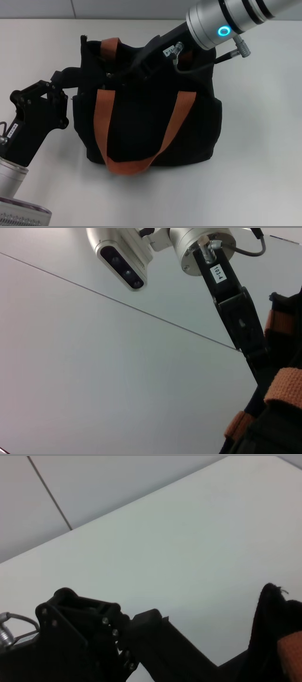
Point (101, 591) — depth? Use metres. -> 0.462m
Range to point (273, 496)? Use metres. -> 0.508m
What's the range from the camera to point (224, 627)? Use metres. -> 0.366m
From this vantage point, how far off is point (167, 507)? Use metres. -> 0.563m
